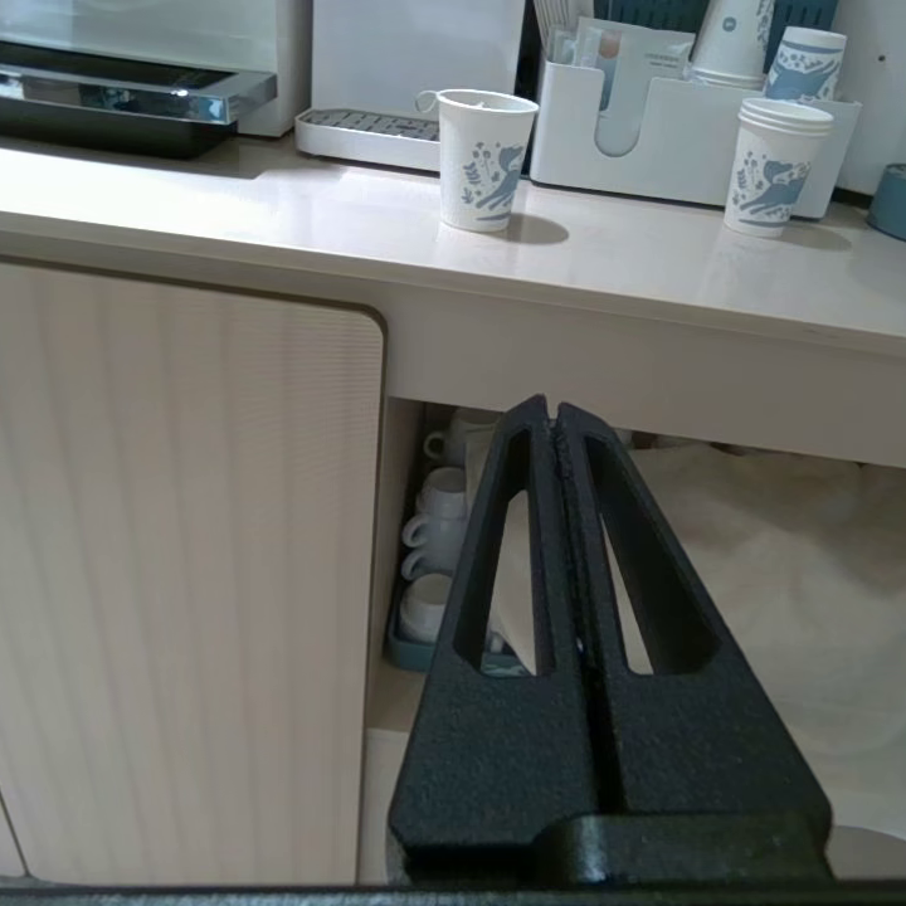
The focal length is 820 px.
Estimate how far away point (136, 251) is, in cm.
55.0
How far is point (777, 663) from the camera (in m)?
0.83
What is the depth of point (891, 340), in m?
0.55
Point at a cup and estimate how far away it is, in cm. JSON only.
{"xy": [785, 127], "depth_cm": 64.5}
